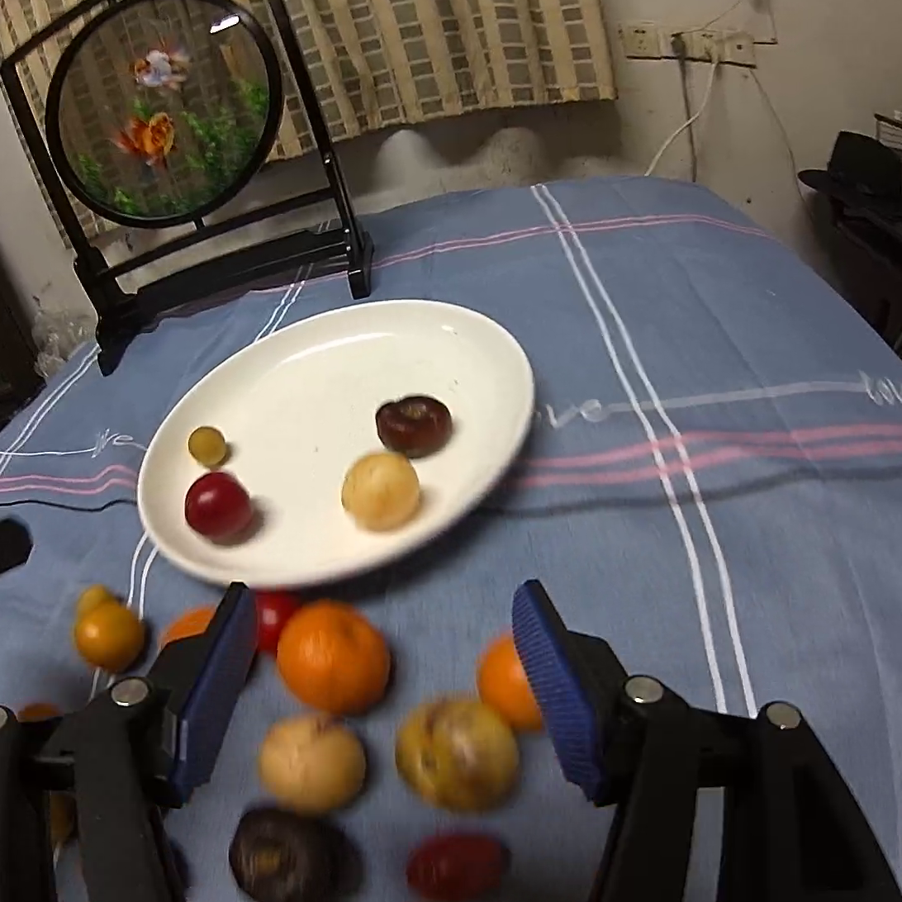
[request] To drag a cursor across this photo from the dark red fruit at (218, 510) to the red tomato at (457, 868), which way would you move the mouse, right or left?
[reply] Right.
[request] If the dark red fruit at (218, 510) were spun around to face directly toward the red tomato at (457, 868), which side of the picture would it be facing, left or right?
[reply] Right.
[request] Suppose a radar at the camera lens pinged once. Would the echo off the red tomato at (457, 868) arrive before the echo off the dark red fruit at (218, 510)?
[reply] Yes.
